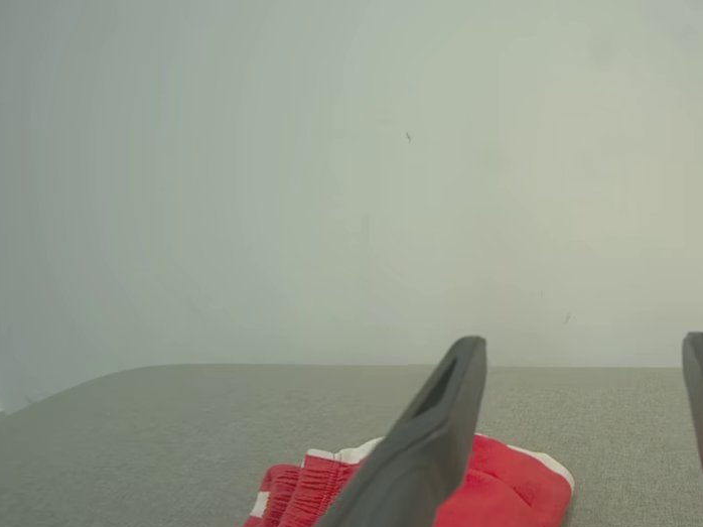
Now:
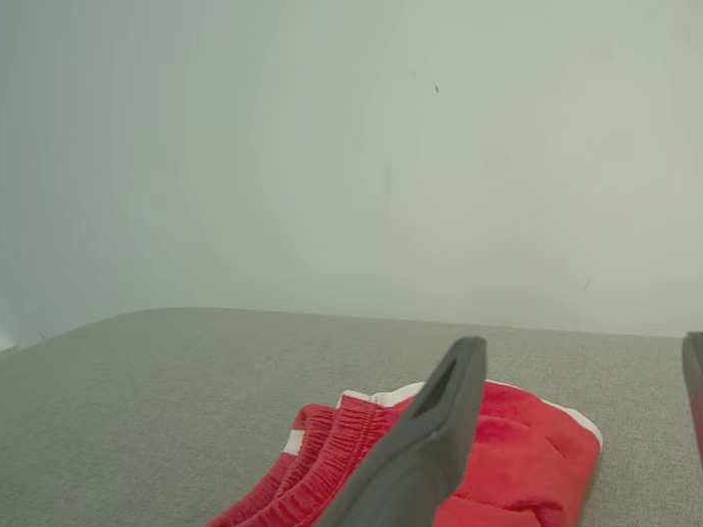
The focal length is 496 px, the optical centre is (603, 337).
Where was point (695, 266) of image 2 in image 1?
[673, 294]
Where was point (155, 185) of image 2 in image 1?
[138, 246]
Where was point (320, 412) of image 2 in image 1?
[286, 473]
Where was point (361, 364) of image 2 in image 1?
[337, 416]
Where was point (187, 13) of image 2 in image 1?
[163, 78]
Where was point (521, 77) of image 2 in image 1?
[489, 121]
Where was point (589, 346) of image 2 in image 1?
[567, 382]
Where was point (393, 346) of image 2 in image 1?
[370, 395]
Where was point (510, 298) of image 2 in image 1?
[492, 337]
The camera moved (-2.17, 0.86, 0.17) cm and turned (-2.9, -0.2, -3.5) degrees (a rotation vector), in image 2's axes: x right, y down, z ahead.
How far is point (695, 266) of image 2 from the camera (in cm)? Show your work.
Same point in image 1: (673, 294)
Lens distortion: small
Without the rotation = (673, 294) rotated by (2.9, 0.2, 3.5) degrees = (678, 273)
Parallax in x = 678 - 695 = -17 px
Pixels from centre = 678 - 603 = 75 px
Depth = (focal length × move right - pixels from centre × move ahead) / parallax = (496 × (-2.17) - 75 × 0.17) / (-17) = (-1076.32 - 12.75) / (-17) = -1089.07 / (-17) = 64.1 cm
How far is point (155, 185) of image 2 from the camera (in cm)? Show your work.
Same point in image 1: (138, 246)
Lens distortion: too large to triangulate
Depth ≈ 72.9 cm
